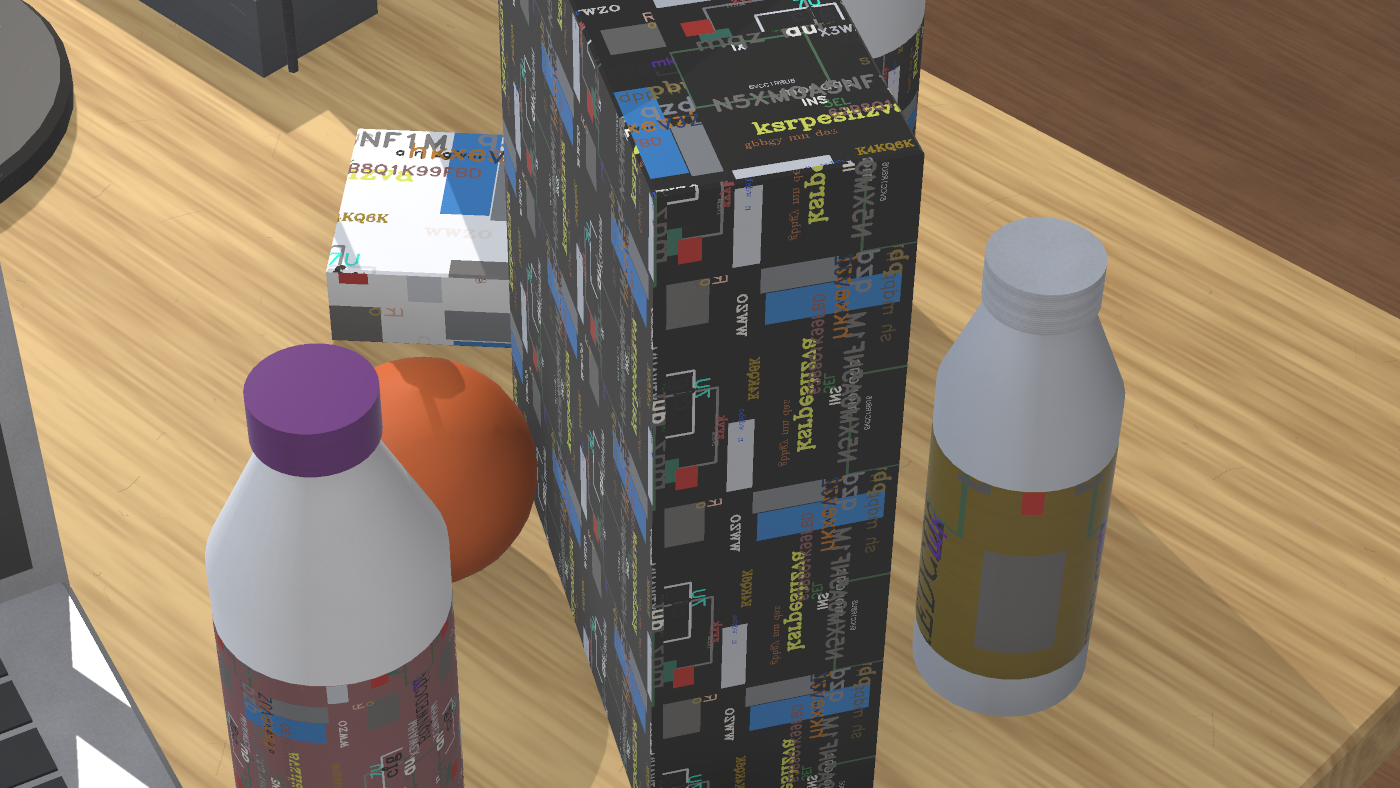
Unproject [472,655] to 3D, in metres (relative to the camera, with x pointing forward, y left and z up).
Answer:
(0.827, 0.063, -0.072)

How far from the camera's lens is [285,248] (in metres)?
0.955

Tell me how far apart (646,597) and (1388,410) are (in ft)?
0.957

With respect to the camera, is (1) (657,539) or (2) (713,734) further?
(2) (713,734)

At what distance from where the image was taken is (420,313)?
2.994 feet

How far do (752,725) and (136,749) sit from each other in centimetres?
16.4

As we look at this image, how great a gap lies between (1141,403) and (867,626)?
7.71 inches

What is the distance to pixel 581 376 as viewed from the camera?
75.6cm

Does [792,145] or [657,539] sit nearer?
[792,145]

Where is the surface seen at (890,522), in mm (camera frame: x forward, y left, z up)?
(720, -46, -31)

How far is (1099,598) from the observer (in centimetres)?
84.6

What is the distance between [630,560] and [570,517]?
0.263ft

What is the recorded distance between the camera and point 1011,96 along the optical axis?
8.094 feet

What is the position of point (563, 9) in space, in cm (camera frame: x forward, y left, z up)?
(69.4, 3.2, 8.9)

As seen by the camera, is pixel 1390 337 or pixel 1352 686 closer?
pixel 1352 686

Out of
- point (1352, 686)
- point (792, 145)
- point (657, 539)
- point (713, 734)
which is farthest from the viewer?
point (1352, 686)

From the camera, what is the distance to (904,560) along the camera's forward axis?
856 millimetres

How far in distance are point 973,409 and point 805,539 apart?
6.3 centimetres

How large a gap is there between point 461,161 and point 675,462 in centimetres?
28.1

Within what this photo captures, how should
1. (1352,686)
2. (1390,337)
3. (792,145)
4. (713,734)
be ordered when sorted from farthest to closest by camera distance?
(1390,337), (1352,686), (713,734), (792,145)

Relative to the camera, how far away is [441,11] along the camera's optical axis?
1.053 metres

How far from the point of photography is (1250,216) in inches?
92.70

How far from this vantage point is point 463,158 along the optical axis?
0.944m
